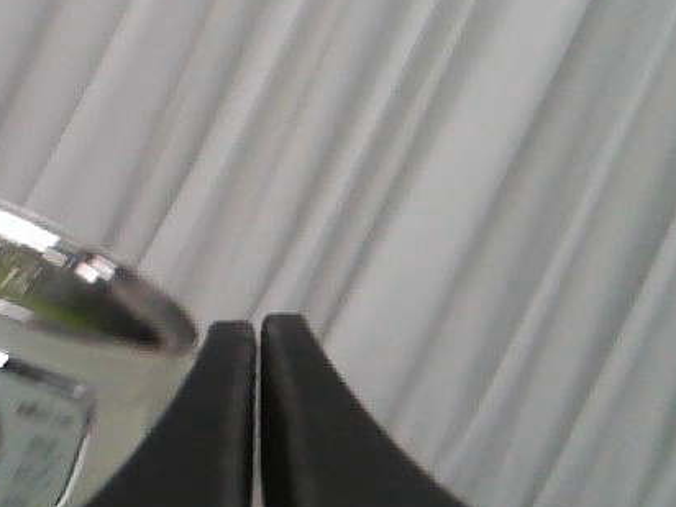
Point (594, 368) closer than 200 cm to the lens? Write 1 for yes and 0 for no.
1
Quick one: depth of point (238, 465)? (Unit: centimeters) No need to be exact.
8 cm
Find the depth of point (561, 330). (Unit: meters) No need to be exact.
0.97 m
